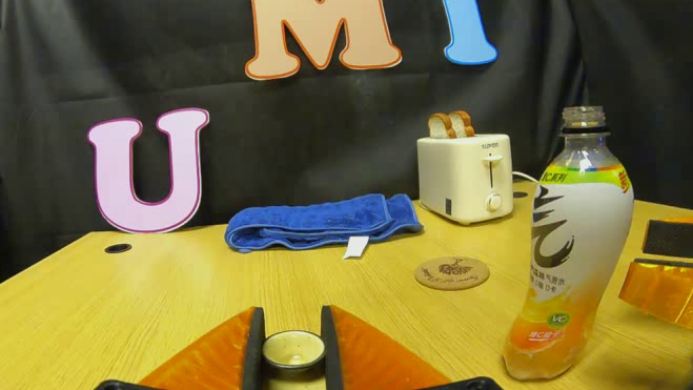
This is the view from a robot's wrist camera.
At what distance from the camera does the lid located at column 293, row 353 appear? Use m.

roughly 0.097 m

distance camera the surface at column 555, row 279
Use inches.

roughly 5.7 in

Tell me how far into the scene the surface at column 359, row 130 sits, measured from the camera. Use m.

roughly 0.779 m

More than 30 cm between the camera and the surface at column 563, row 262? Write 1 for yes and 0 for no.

0

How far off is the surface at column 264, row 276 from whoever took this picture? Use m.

roughly 0.433 m

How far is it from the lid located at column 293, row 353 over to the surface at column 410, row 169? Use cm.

roughly 75.4 cm

